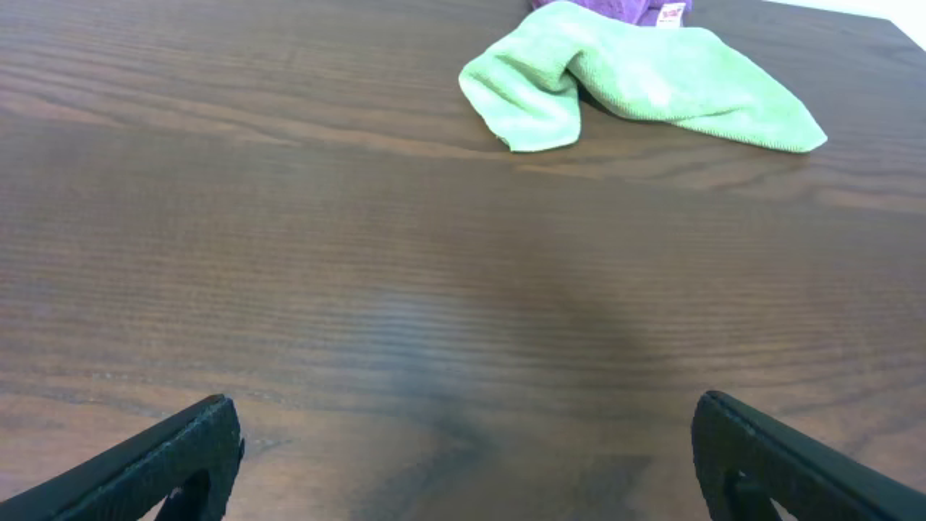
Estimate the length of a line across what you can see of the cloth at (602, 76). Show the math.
Real size ≈ 25.6 cm
Opposite edges: (460, 76), (769, 76)
Size in pixels = 769 - 460 = 309 px
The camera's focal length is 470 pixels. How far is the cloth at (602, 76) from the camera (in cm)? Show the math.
Distance = focal length * real size / size in pixels = 470 * 25.6 / 309 = 38.9 cm
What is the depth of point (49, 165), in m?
0.261
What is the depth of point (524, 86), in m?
0.329
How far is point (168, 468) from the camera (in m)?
0.073
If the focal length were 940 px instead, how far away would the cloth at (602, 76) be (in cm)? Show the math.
Distance = focal length * real size / size in pixels = 940 * 25.6 / 309 = 77.9 cm
